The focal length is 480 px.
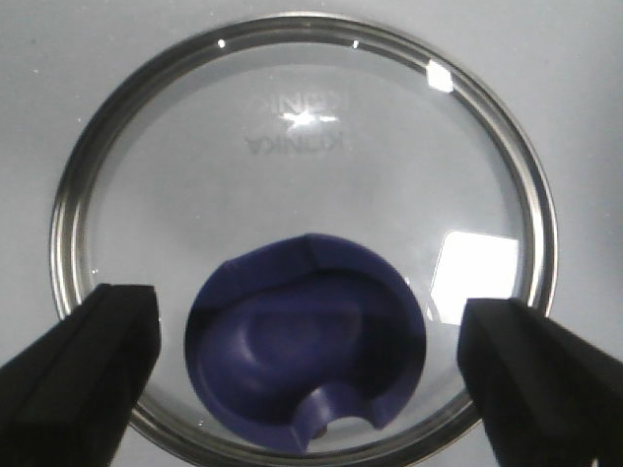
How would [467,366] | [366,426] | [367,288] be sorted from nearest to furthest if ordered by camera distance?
1. [467,366]
2. [367,288]
3. [366,426]

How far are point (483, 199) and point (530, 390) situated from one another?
0.10 meters

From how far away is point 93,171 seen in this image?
0.17 meters

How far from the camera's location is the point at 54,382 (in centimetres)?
7.3

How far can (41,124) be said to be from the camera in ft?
0.54

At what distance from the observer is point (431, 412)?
197 millimetres

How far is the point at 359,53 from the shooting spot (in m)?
0.16

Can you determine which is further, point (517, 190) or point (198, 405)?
point (198, 405)

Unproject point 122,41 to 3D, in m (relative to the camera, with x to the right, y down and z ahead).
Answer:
(-0.062, -0.063, 0.158)

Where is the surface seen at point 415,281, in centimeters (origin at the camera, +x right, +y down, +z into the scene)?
(3.9, 1.8, 18.1)

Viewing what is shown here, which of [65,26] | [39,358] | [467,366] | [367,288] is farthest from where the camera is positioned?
[65,26]

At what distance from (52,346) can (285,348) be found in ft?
0.19

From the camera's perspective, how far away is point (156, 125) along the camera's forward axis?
0.17 meters

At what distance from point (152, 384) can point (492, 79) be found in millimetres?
166

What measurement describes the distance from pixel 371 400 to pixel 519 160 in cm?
9.3

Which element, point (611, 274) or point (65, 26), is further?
point (611, 274)

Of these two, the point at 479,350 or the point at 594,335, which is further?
the point at 594,335

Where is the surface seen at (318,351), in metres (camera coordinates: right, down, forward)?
(0.002, 0.030, 0.125)

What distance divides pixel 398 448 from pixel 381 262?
0.11 metres

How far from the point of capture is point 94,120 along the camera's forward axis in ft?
0.54

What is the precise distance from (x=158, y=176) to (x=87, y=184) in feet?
0.08

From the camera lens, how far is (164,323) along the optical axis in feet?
0.61

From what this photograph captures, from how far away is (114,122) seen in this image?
164mm
